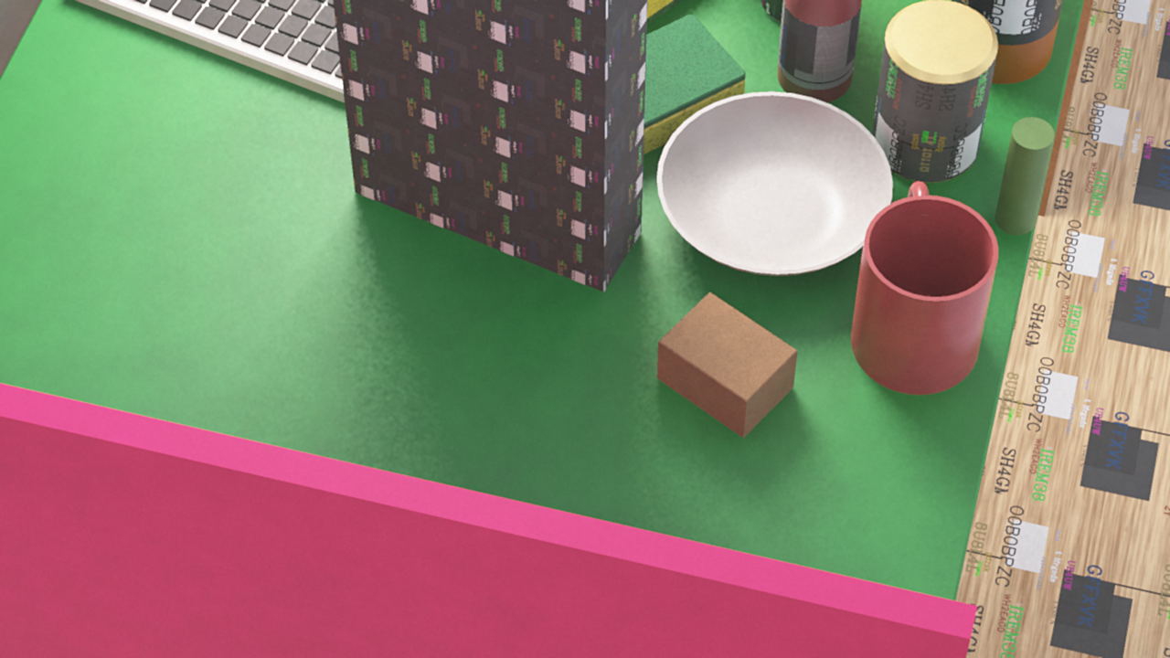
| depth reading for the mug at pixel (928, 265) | 5.6 feet |
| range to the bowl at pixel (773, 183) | 5.9 feet |
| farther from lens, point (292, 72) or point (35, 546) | Point (292, 72) |
